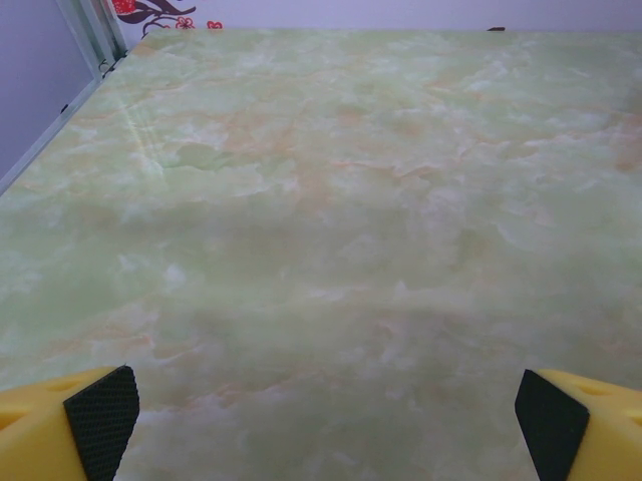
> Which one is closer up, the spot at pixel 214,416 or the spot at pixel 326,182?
spot at pixel 214,416
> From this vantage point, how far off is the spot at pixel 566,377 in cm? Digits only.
8.3
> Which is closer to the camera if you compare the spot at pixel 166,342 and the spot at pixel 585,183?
spot at pixel 166,342
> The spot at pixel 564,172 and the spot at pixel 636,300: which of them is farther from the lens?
spot at pixel 564,172
